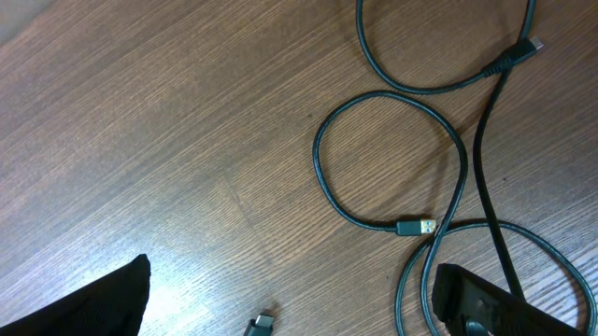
Measured from the camera, the spot at pixel (543, 65) is 252 mm away.
Looking through the camera, the spot at pixel (505, 153) is about 249 mm away.
The spot at pixel (475, 301) sits 77 mm from the camera.
